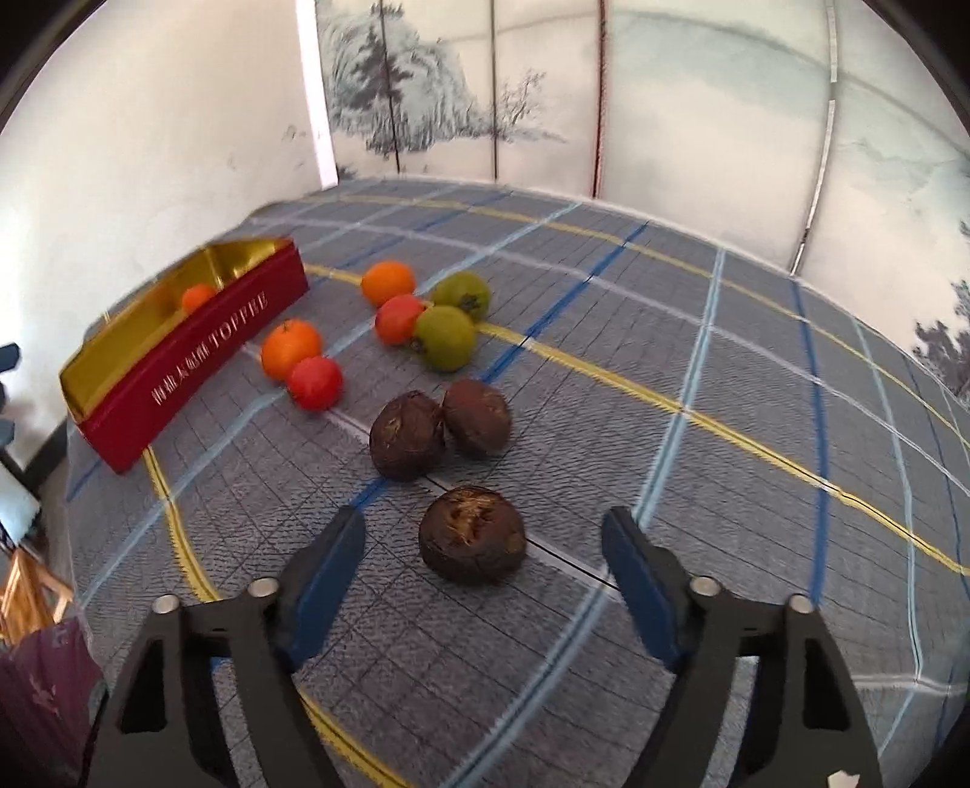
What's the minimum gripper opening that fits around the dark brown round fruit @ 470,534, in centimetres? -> 3.7 centimeters.
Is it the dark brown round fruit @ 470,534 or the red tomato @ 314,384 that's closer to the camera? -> The dark brown round fruit.
